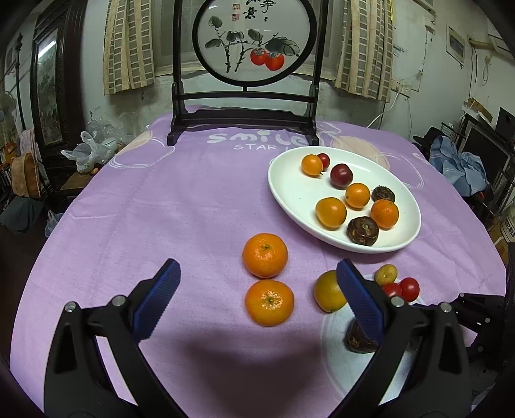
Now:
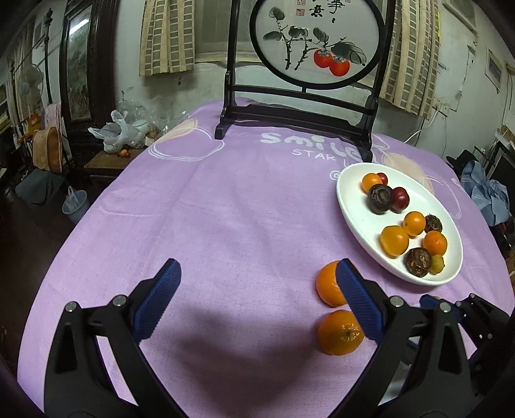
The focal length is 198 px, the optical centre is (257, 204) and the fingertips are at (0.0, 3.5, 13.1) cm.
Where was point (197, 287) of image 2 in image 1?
[142, 268]
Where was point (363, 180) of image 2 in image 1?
[302, 162]
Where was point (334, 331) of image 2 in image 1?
[256, 299]
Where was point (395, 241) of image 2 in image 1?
[329, 212]
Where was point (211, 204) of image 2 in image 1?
[158, 200]
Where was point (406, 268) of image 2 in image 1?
[348, 238]
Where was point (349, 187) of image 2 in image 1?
[284, 170]
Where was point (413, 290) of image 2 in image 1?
[362, 260]
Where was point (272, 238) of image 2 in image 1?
[208, 223]
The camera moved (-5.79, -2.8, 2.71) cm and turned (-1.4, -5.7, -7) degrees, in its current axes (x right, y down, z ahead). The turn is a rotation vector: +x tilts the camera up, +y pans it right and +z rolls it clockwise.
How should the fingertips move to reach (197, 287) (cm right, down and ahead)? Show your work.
In image 1: (142, 268)
Lens distortion: significant, but it mostly cancels in the depth
Corrected for the turn = (142, 268) rotated by (1.4, 5.7, 7) degrees = (161, 247)
Shift in y = 247 − 287 = -40 px
Pixels from centre = 247 − 204 = 43 px
Depth = (focal length × move down − pixels from centre × move ahead) ÷ shift = (198 × (-2.8) − 43 × 2.71) ÷ (-40) = (-554.4 − 116.53) ÷ (-40) = -670.93 ÷ (-40) = 16.8 cm
Right of the camera ≈ -5.6 cm
Down from the camera ≈ 7.9 cm
Offset = (right, down, depth) − fingertips = (-5.6, 7.9, 16.8) − (0.0, 3.5, 13.1) = (-5.6, 4.4, 3.7) cm
If I closed now, would that point be between the fingertips? no
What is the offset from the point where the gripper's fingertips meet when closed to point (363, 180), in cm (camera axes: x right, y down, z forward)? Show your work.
In image 1: (302, 162)
Lens distortion: too large to triangulate
Depth by eye ≈ 29.3 cm
Right of the camera ≈ 17.7 cm
Down from the camera ≈ -3.9 cm
Offset = (right, down, depth) − fingertips = (17.7, -3.9, 29.3) − (0.0, 3.5, 13.1) = (17.7, -7.4, 16.2) cm
If I closed now, would that point be between the fingertips? no
